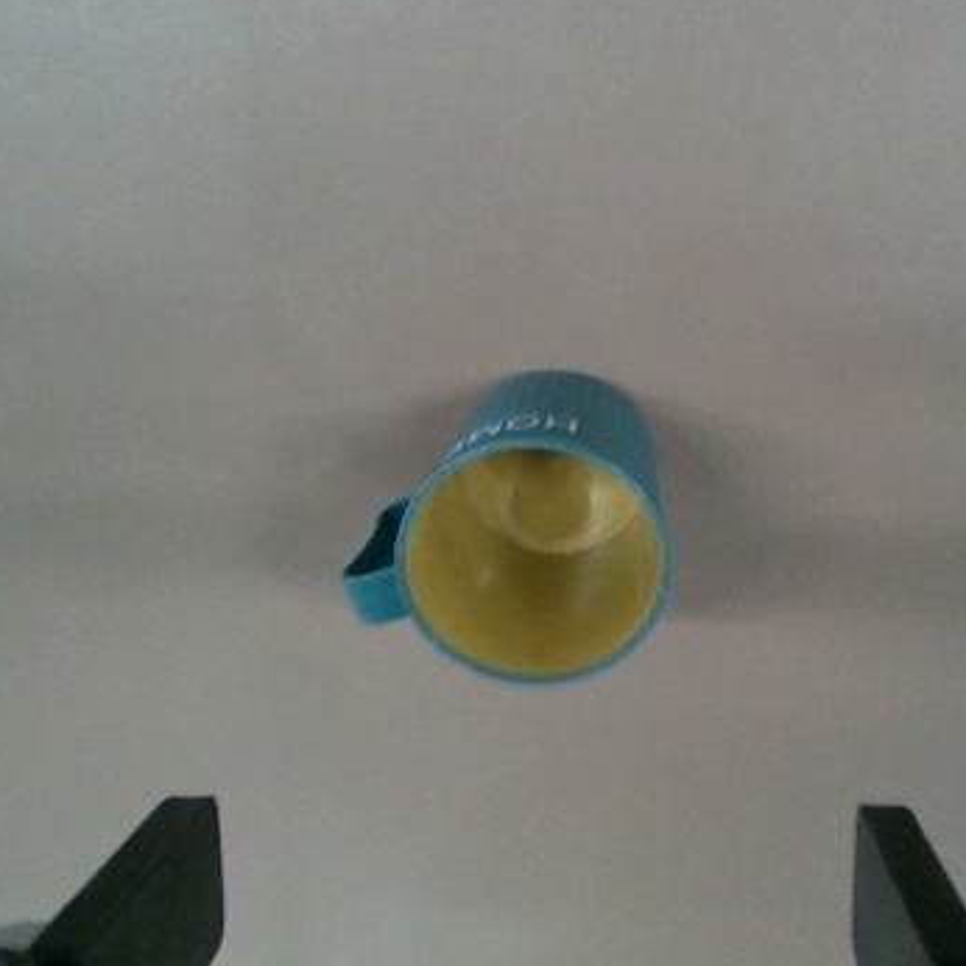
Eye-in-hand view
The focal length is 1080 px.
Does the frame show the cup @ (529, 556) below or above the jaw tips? above
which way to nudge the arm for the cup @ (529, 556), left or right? left
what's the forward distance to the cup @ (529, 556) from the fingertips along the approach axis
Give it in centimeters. 26
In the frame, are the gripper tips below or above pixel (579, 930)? above
